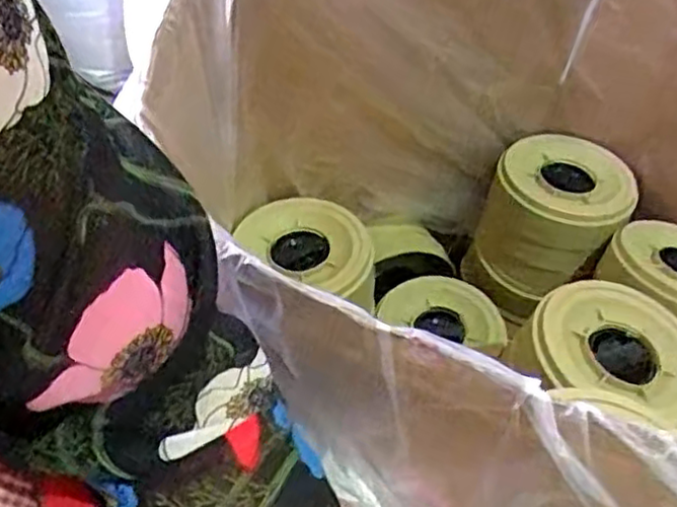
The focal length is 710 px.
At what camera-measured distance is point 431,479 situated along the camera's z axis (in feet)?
1.071

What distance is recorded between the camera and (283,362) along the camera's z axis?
0.349 metres

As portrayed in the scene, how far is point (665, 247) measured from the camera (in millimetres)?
766

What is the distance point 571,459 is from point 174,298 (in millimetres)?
172

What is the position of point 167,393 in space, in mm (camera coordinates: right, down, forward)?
(-70, 57, 290)

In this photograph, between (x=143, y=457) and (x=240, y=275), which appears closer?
(x=143, y=457)

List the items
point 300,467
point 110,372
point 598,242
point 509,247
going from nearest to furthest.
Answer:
point 110,372 → point 300,467 → point 598,242 → point 509,247

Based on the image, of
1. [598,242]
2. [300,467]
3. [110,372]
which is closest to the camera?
[110,372]

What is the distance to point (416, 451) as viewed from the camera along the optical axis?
1.070 feet

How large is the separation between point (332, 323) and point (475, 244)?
2.093ft

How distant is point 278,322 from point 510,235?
1.961ft

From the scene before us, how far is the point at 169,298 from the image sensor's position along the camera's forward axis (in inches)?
11.38

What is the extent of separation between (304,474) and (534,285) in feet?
2.109

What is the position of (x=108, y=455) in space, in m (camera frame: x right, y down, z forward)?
(-0.092, 0.081, 0.283)

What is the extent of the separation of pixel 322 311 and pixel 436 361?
5.6 centimetres

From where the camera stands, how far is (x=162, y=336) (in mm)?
286

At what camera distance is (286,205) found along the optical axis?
0.810 metres

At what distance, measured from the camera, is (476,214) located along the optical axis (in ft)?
2.995

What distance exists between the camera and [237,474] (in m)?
0.288

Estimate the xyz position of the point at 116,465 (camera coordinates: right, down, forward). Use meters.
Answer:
(-0.089, 0.085, 0.284)

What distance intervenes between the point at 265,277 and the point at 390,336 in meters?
0.065

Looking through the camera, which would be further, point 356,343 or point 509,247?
point 509,247

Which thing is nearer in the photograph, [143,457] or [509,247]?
[143,457]
